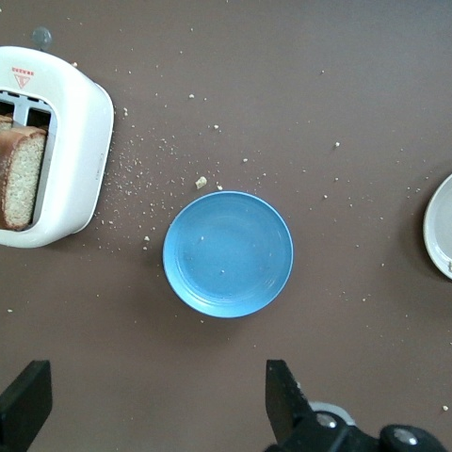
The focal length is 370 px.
The blue plate at pixel (229, 244) has a width of 19.6 cm.
Along the camera's viewing axis, the slice at pixel (15, 162) is 34.5 cm out.
The distance of the slice at pixel (15, 162) from the blue plate at pixel (229, 244) is about 33.2 cm.
